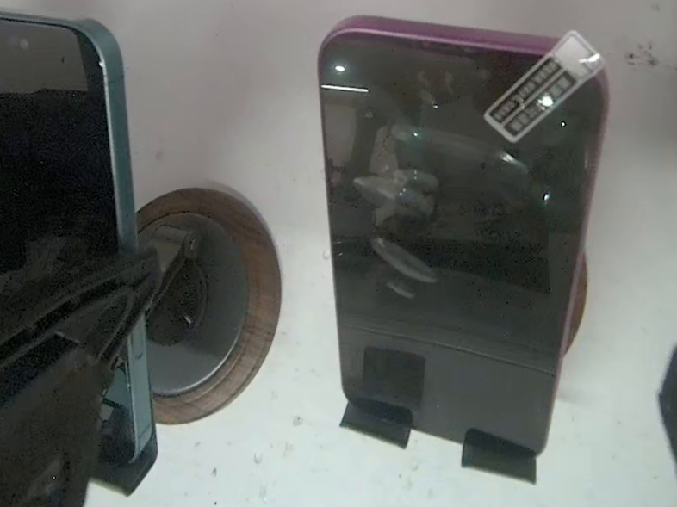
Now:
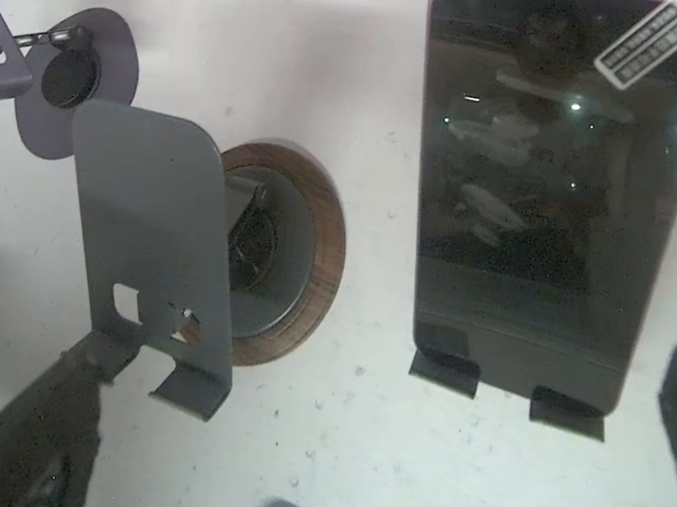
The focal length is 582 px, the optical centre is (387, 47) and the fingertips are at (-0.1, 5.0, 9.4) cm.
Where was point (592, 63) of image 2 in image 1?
[481, 117]
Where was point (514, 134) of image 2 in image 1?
[415, 187]
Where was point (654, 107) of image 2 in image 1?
[545, 156]
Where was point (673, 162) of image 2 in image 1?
[571, 203]
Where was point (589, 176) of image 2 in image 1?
[493, 223]
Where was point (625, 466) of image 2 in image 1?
[561, 502]
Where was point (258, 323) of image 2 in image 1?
[192, 378]
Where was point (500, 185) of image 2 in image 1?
[407, 236]
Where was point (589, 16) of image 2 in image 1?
[474, 71]
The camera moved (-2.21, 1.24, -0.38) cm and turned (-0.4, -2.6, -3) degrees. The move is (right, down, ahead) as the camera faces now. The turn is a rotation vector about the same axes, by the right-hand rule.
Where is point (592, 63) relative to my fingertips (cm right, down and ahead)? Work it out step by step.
Same point in image 1: (481, 117)
Lens distortion: small
With the camera's turn undone = (481, 117) rotated by (0.4, 2.6, 3) degrees = (504, 119)
Parallax in x = 504 - 592 = -88 px
Pixels from centre = 504 - 387 = 117 px
Depth = (focal length * move right - pixels from centre * move ahead) / parallax = (582 * (-2.21) - 117 * (-0.38)) / (-88) = (-1286.22 - (-44.46)) / (-88) = -1241.76 / (-88) = 14.1 cm
Right of the camera = (x - centre x) * depth / focal length = (592 - 387) * 14.1 / 582 = 5.0 cm
Down from the camera = (y - centre y) * depth / focal length = (63 - 47) * 14.1 / 582 = 0.4 cm
From the fingertips = (right, down, depth) - fingertips = (5.0, 0.4, 14.1) - (-0.1, 5.0, 9.4) = (5.1, -4.6, 4.7) cm
Would closing now pinch that exact spot? no
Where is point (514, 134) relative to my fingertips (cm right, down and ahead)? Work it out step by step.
Same point in image 1: (415, 187)
Lens distortion: small
With the camera's turn undone = (415, 187) rotated by (0.4, 2.6, 3) degrees = (434, 185)
Parallax in x = 434 - 514 = -80 px
Pixels from centre = 434 - 387 = 47 px
Depth = (focal length * move right - pixels from centre * move ahead) / parallax = (582 * (-2.21) - 47 * (-0.38)) / (-80) = (-1286.22 - (-17.86)) / (-80) = -1268.36 / (-80) = 15.9 cm
Right of the camera ≈ 3.5 cm
Down from the camera ≈ 2.2 cm
From the fingertips = (right, down, depth) - fingertips = (3.5, 2.2, 15.9) - (-0.1, 5.0, 9.4) = (3.6, -2.8, 6.5) cm
Would closing now pinch that exact spot? no
